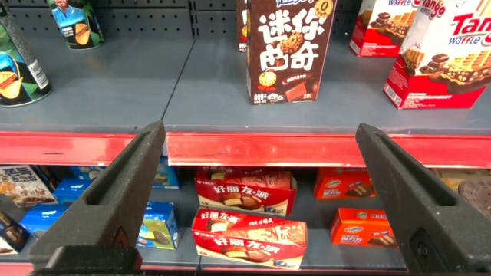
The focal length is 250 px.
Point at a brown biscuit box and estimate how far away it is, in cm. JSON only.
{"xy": [288, 24], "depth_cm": 26.2}
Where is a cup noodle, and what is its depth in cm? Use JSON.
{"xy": [440, 73], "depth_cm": 28.5}
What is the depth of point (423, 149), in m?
0.283
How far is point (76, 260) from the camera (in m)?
0.057
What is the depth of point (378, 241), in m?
0.570
